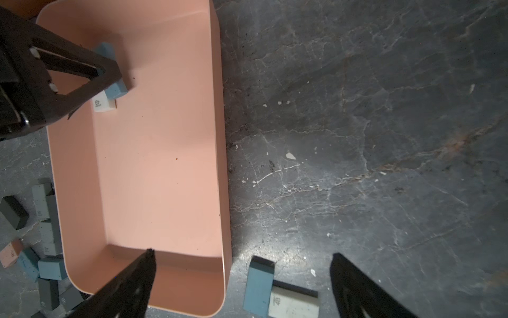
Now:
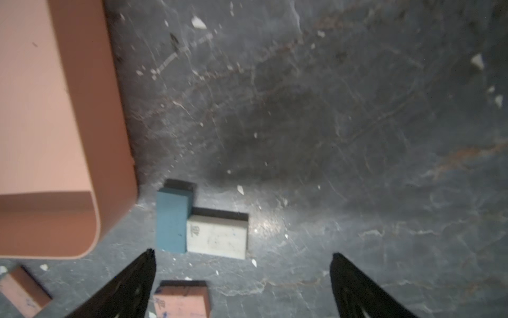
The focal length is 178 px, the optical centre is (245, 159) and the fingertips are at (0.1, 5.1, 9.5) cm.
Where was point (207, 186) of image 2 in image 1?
[285, 265]
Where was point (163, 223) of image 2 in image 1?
[252, 290]
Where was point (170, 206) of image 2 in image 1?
[259, 279]
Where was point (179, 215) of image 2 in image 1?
[265, 287]
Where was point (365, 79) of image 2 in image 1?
[419, 207]
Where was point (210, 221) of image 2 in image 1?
[289, 295]
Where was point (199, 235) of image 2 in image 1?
[280, 305]
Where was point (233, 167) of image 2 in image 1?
[308, 255]
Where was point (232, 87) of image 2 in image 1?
[312, 199]
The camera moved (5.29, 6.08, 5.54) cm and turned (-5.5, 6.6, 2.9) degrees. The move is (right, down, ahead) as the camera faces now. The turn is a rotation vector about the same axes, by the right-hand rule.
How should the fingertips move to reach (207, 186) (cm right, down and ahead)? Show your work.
In image 1: (285, 265)
Lens distortion: small
Without the rotation = (285, 265) rotated by (5.5, -6.6, -2.9) degrees = (267, 240)
Parallax in x = 267 - 207 = 60 px
Pixels from centre = 267 - 245 = 22 px
Depth = (focal length · move right - pixels from centre · move ahead) / parallax = (178 · 5.29 - 22 · 5.54) / 60 = (941.62 - 121.88) / 60 = 819.74 / 60 = 13.7 cm
Right of the camera ≈ -2.9 cm
Down from the camera ≈ 1.9 cm
From the fingertips = (right, down, depth) - fingertips = (-2.9, 1.9, 13.7) - (0.1, 5.1, 9.5) = (-3.0, -3.2, 4.2) cm
Between the fingers? no
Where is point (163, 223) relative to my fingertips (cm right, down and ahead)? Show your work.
In image 1: (252, 290)
Lens distortion: small
Without the rotation = (252, 290) rotated by (5.5, -6.6, -2.9) degrees = (237, 265)
Parallax in x = 237 - 163 = 74 px
Pixels from centre = 237 - 245 = -8 px
Depth = (focal length · move right - pixels from centre · move ahead) / parallax = (178 · 5.29 - (-8) · 5.54) / 74 = (941.62 - (-44.32)) / 74 = 985.94 / 74 = 13.3 cm
Right of the camera ≈ -6.1 cm
Down from the camera ≈ 4.4 cm
From the fingertips = (right, down, depth) - fingertips = (-6.1, 4.4, 13.3) - (0.1, 5.1, 9.5) = (-6.2, -0.7, 3.8) cm
Between the fingers? no
